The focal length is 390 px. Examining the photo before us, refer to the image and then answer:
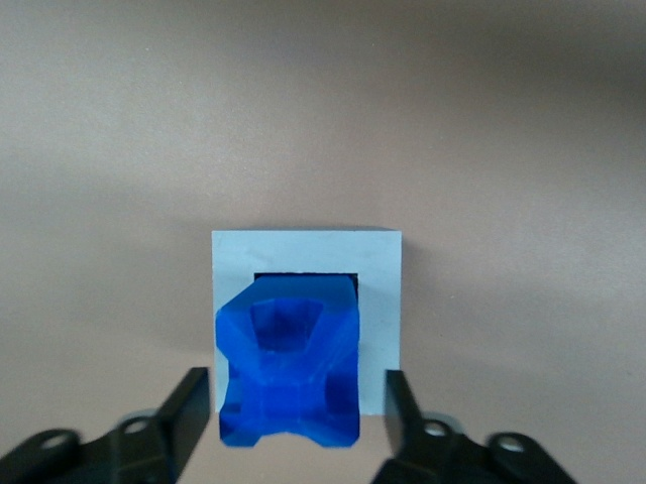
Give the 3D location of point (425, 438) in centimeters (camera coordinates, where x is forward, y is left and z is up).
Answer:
(9.8, -2.5, -5.0)

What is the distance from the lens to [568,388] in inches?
10.54

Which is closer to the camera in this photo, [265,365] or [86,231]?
[265,365]

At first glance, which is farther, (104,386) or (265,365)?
(104,386)

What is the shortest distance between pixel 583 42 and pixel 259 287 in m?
0.261

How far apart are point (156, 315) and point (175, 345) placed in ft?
0.080

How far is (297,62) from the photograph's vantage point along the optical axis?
0.253 m

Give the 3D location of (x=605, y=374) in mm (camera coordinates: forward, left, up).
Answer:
(267, -192, -92)

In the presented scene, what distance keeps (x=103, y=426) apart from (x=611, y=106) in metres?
0.409

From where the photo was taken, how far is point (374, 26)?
0.824ft

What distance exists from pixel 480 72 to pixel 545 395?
225 millimetres

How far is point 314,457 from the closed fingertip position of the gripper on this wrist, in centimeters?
15.3

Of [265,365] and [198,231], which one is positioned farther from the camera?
[198,231]

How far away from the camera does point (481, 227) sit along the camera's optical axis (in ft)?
0.853

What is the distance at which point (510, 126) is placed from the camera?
10.04 inches

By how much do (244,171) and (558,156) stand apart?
20.9 centimetres

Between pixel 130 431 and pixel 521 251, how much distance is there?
0.809 feet

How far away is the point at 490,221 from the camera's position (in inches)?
10.22

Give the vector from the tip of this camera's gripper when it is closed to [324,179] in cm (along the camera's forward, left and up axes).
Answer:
(10.3, -0.8, 9.5)

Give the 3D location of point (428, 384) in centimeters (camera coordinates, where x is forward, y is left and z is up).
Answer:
(26.8, -7.0, -9.8)

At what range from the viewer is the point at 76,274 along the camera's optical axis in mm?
264

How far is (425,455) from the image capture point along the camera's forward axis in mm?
90

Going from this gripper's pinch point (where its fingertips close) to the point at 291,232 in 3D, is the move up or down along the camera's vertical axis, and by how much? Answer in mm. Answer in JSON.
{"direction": "up", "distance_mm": 58}

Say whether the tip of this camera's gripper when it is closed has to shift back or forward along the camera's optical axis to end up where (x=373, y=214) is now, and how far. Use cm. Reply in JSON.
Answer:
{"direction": "forward", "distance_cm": 10.5}

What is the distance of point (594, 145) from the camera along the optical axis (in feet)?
0.839
